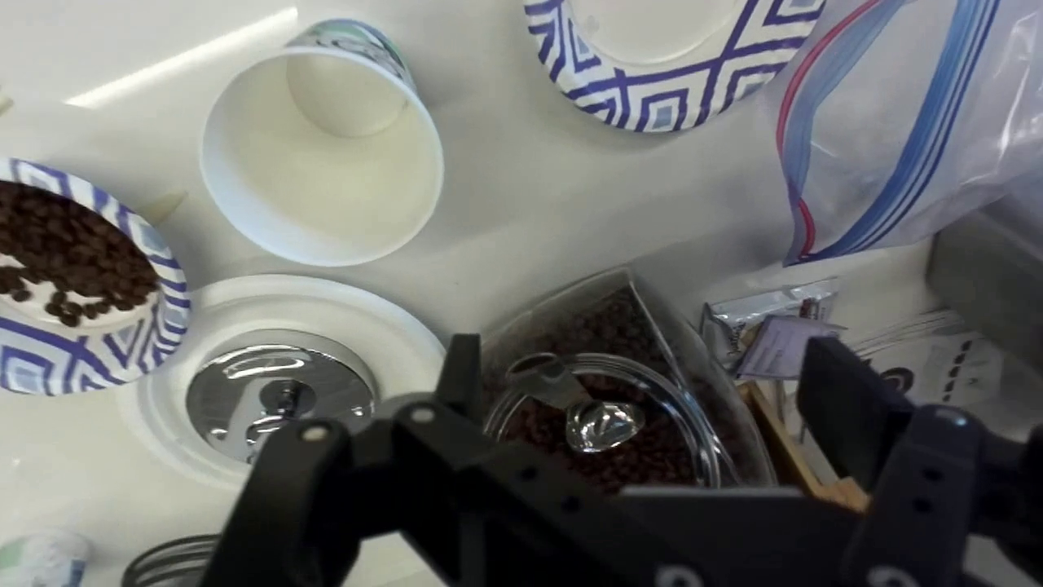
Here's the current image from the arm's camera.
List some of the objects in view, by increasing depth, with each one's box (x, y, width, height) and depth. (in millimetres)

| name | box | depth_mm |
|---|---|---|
| clear ziplock bag | [760, 0, 283, 264] | 286 |
| metal scoop | [508, 353, 137, 100] | 322 |
| patterned paper plate | [525, 0, 300, 132] | 326 |
| white paper cup | [200, 20, 244, 247] | 327 |
| clear container | [482, 269, 295, 217] | 337 |
| patterned paper plate | [0, 158, 191, 237] | 354 |
| round silver lid | [186, 330, 192, 133] | 420 |
| white plate | [121, 275, 324, 215] | 430 |
| silver packet | [699, 277, 139, 96] | 452 |

